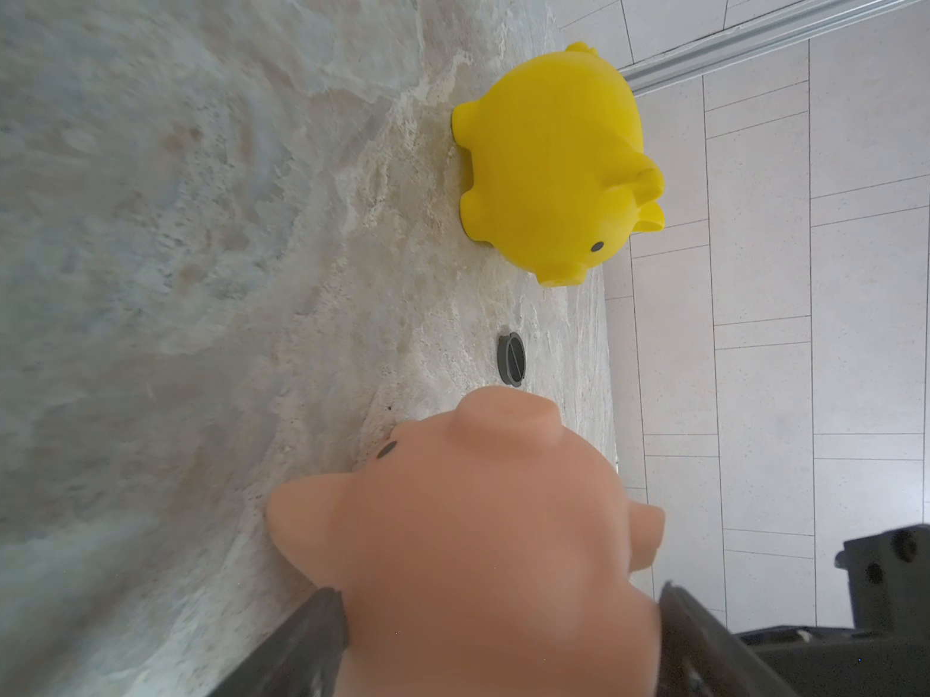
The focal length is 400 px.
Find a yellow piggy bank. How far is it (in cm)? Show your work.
Pixel: (555, 160)
Edge pixels: (460, 207), (643, 139)
Size in pixels = √((643 − 460)² + (207 − 139)²) = 195 px
True size ≈ 10.7 cm
Depth = focal length × true size / size in pixels = 400 × 10.7 / 195 = 21.9 cm
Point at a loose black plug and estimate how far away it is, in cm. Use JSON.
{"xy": [511, 359], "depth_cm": 28.4}
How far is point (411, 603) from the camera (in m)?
0.09
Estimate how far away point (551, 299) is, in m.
0.39
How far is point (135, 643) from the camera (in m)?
0.09
